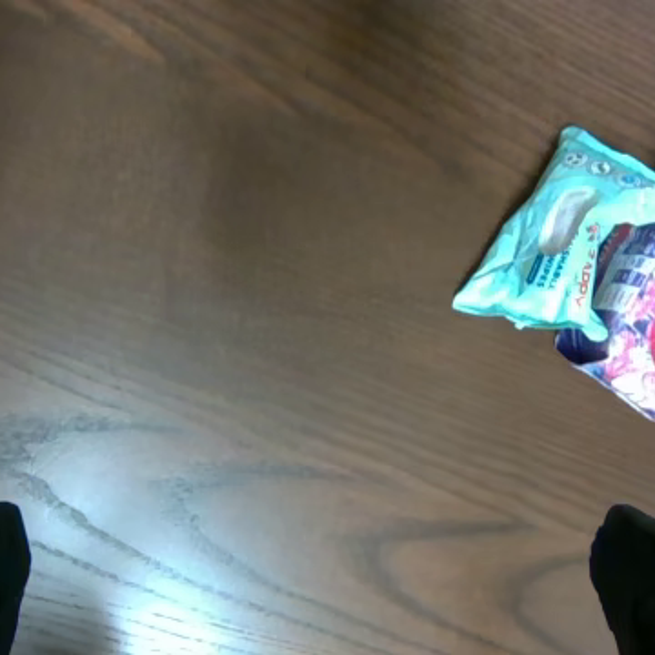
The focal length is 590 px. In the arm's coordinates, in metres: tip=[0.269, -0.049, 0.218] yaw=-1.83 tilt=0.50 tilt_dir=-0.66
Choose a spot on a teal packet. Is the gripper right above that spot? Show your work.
Teal packet: at (599, 191)
Going straight down, the gripper lands at: (218, 390)
Error right in the image ≈ 0.192 m
Error up in the image ≈ 0.107 m
Image right, in the arm's axes = (cos(yaw), sin(yaw)) = (cos(-1.83), sin(-1.83)) = (-0.256, -0.967)
Image up, in the arm's axes = (-sin(yaw), cos(yaw)) = (0.967, -0.256)
Move = error right · image right + error up · image up = 0.192 · (-0.256, -0.967) + 0.107 · (0.967, -0.256) = (0.054, -0.213) m
Target = tip + move = (0.269, -0.049) + (0.054, -0.213) = (0.323, -0.262) m
Length of the move = √(0.054² + (-0.213)²) = 0.220 m
Lined up (within 0.02 m)? 0.220 ≥ 0.02, so no
